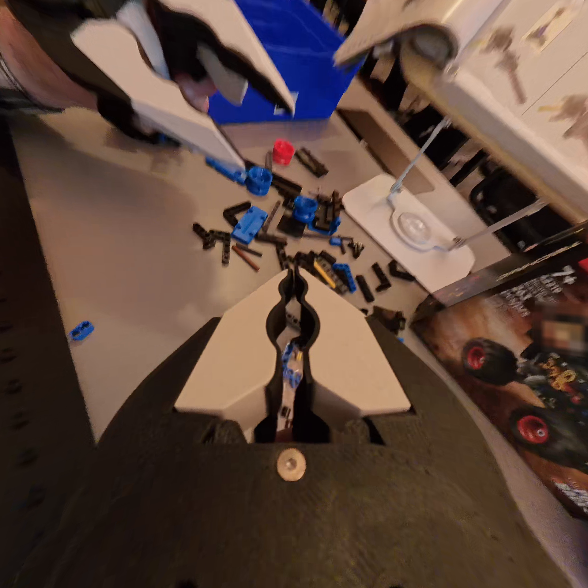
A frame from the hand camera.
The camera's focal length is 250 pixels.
What's the distance from my viewpoint to the surface at column 2, row 12 in centimeters? Just the number.

16.1

Estimate the distance between the camera and the surface at column 137, row 221. I need it in centimeters. Just the number.

25.2

Straight-line distance, the surface at column 0, row 3 to the surface at column 2, row 12 in centimeters? Just the number.

1.7

